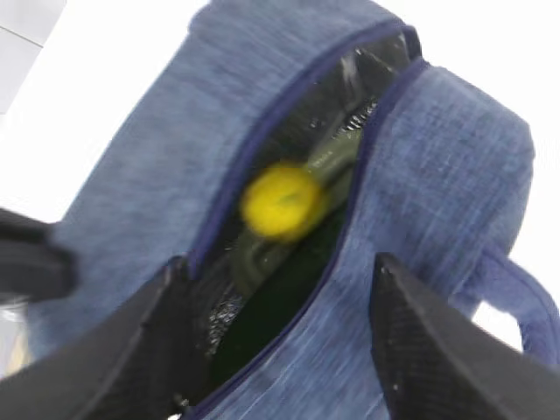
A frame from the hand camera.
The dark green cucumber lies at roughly 16 cm from the camera.
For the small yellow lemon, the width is 3 cm.
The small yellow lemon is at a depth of 15 cm.
